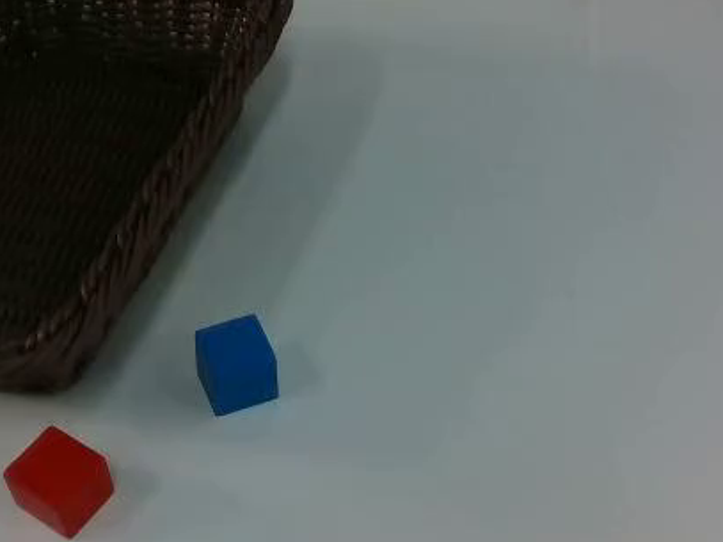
### In this photo, which way should my eyes move to go from the small blue block @ x=235, y=350 to the small red block @ x=61, y=482, right or left?
left

### Which side of the small red block @ x=61, y=482 is the midpoint between the small blue block @ x=235, y=350 and the small red block @ x=61, y=482, right or left?
right

